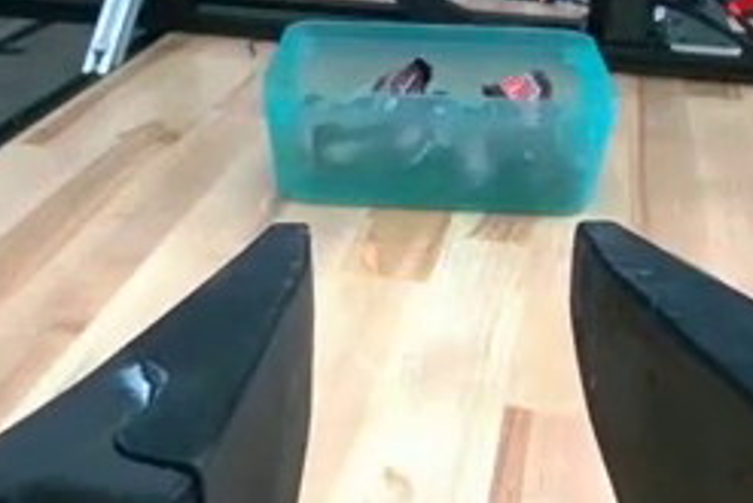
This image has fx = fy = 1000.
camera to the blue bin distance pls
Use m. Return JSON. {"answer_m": 0.505}
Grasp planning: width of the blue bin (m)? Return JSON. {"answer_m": 0.171}
